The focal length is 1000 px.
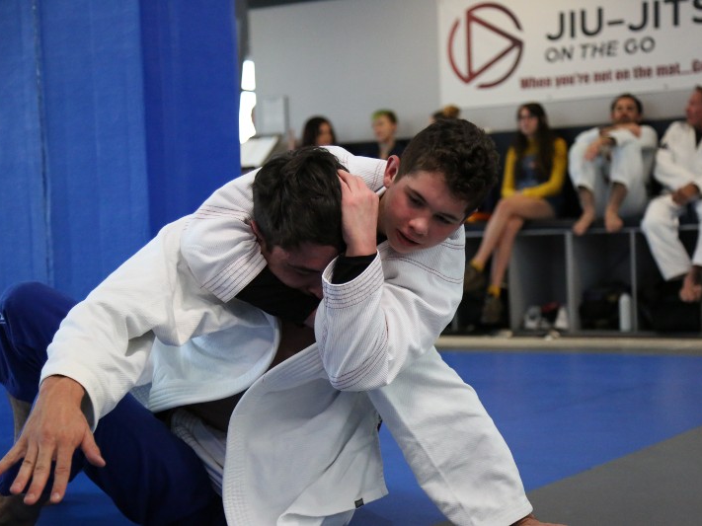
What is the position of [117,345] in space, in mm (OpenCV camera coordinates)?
(-417, 148, 1784)

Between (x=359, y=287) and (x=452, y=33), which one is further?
(x=452, y=33)

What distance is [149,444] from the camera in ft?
6.52

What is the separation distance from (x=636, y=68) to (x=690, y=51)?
1.35ft

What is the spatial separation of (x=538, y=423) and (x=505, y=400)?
0.62 metres

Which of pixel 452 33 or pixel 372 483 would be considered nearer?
pixel 372 483

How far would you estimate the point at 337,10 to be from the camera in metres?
9.07

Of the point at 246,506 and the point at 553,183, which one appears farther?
the point at 553,183

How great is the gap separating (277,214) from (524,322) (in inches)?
228

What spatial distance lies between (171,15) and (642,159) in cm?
484

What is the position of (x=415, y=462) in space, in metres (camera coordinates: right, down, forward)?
(0.13, 0.41, 2.05)

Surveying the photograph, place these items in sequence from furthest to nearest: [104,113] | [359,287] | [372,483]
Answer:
[104,113], [372,483], [359,287]

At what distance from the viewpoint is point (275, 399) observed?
2034 millimetres

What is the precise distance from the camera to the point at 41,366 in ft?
6.87

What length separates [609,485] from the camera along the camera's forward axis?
2600 mm

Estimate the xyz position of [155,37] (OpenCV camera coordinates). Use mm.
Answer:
(-585, -677, 2995)

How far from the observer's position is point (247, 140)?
9.65 meters

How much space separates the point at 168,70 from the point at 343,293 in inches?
59.9

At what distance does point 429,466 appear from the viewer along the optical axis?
2037mm

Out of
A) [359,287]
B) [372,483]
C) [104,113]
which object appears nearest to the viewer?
[359,287]

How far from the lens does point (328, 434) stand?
2058mm

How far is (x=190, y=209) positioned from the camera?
305cm

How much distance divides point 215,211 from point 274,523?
646mm
